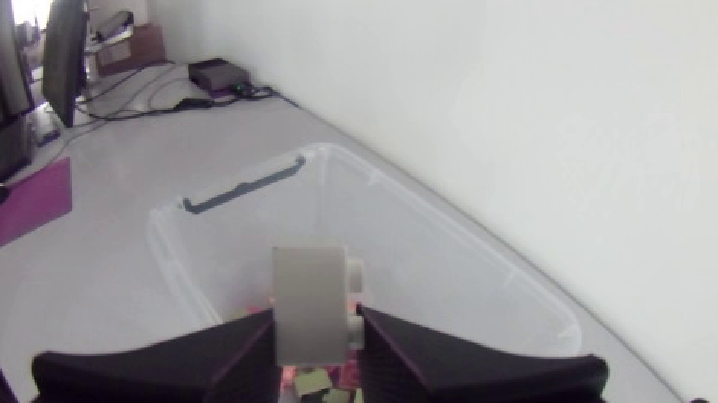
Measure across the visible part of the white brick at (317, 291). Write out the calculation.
Real size ≈ 3.7 cm
Endpoints: (317, 246), (317, 367)
Size in pixels = 367 - 246 = 121 px
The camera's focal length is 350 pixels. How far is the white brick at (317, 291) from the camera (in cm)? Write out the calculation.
Depth = focal length * real size / size in pixels = 350 * 3.7 / 121 = 10.7 cm
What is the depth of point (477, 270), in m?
0.24
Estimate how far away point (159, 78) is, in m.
1.06
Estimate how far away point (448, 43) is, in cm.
44.4
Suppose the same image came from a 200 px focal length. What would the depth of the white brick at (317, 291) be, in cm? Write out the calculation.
Depth = focal length * real size / size in pixels = 200 * 3.7 / 121 = 6.1 cm
